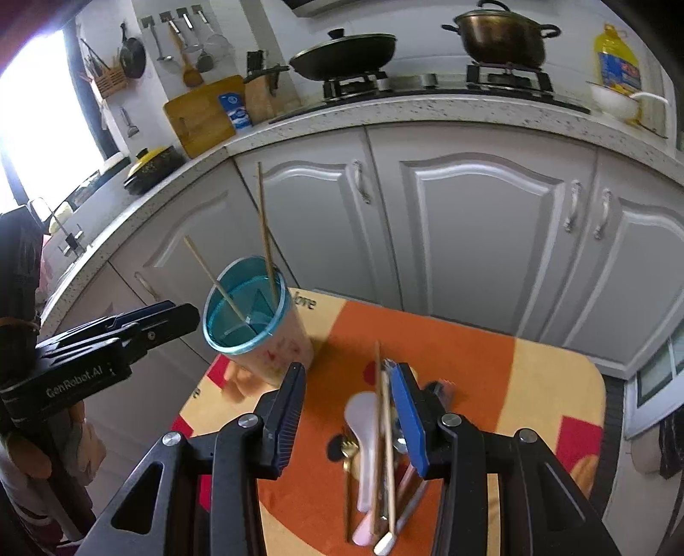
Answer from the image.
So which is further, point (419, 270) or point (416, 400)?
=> point (419, 270)
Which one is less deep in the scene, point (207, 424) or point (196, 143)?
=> point (207, 424)
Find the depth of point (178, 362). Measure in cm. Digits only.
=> 67.1
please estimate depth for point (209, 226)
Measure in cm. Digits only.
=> 67.9
